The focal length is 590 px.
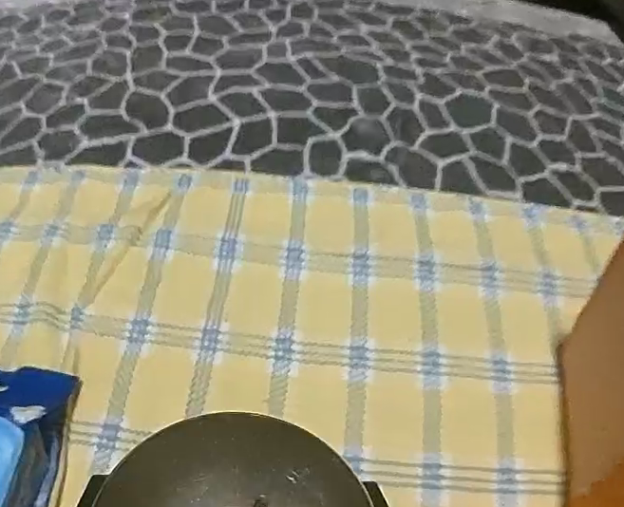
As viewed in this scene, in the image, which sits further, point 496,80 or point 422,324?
point 496,80

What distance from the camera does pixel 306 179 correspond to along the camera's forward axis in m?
0.29

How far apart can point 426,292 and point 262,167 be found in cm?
10.7

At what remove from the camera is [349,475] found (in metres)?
0.09

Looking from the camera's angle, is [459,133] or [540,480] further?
[459,133]

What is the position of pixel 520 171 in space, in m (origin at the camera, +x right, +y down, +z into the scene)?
(0.116, -0.048, 0.308)

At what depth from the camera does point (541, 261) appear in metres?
0.26

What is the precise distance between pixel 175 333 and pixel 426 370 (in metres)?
0.10

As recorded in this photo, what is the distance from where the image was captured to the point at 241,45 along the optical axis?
382 millimetres

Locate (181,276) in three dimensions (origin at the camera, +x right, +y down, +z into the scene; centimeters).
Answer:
(-5.5, 0.9, 24.2)

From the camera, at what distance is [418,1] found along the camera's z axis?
450 millimetres

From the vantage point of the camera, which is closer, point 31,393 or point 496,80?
point 31,393

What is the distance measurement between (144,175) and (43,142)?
0.08m

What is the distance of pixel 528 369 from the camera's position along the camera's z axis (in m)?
0.22

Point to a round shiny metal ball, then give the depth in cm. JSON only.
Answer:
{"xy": [234, 497], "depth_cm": 8.2}

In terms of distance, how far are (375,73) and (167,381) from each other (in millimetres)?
244

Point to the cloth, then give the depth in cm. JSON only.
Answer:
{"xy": [248, 297], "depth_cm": 23.8}

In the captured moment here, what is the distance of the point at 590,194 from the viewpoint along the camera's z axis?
0.30 meters

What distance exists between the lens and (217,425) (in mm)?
89
